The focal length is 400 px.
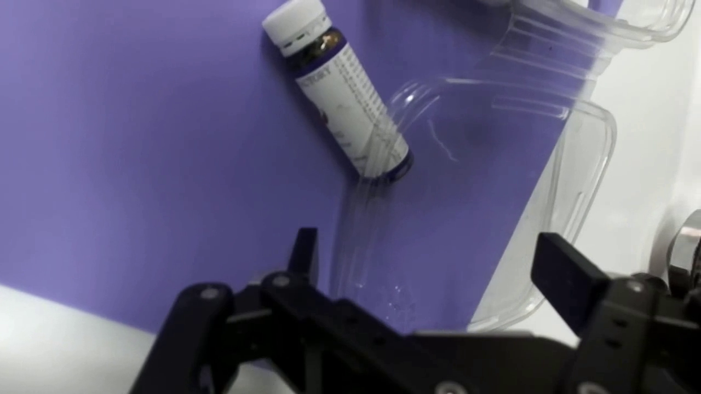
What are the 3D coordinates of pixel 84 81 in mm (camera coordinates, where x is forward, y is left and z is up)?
(124, 83, 36)

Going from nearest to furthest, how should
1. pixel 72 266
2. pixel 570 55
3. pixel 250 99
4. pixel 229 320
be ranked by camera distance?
1. pixel 229 320
2. pixel 72 266
3. pixel 250 99
4. pixel 570 55

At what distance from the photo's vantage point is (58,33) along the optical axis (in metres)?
0.119

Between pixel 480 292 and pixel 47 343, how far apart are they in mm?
213

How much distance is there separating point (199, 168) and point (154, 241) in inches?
1.18

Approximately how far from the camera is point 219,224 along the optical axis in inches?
6.04

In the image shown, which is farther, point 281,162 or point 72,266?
point 281,162

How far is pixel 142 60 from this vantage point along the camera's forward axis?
0.431 feet

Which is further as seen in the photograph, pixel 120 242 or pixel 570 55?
pixel 570 55

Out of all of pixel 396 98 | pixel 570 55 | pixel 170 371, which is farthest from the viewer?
pixel 570 55

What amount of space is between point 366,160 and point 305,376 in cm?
8.6

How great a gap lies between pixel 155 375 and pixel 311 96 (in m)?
0.103

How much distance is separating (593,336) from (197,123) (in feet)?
0.439

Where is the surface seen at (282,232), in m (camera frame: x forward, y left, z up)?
(0.168, 0.029, -0.014)

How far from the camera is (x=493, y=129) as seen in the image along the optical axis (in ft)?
0.758

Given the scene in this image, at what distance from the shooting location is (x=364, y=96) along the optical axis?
0.148 metres

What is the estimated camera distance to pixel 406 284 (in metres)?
0.212

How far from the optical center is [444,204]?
219mm

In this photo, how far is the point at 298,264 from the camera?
0.127m

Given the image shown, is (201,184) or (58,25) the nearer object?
(58,25)

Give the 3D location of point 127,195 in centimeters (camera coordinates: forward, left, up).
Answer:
(13.5, 7.6, 0.1)

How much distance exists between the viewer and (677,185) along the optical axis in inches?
15.42

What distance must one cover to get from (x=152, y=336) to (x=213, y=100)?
0.293 feet
